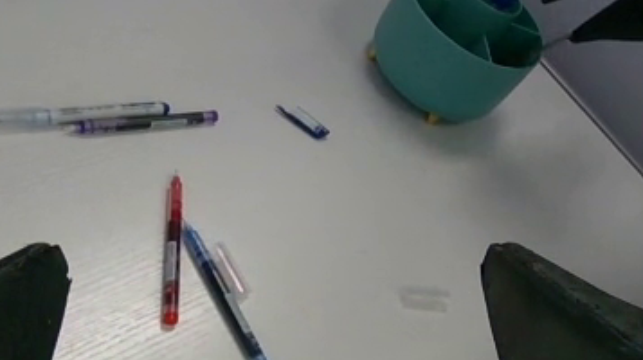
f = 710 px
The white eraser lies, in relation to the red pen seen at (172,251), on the right side of it in the image.
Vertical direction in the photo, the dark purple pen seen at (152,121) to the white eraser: down.
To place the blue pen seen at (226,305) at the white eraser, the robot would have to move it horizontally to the right in the image.
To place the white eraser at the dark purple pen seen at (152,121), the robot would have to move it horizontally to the left in the image.
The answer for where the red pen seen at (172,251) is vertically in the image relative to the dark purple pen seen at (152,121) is down.
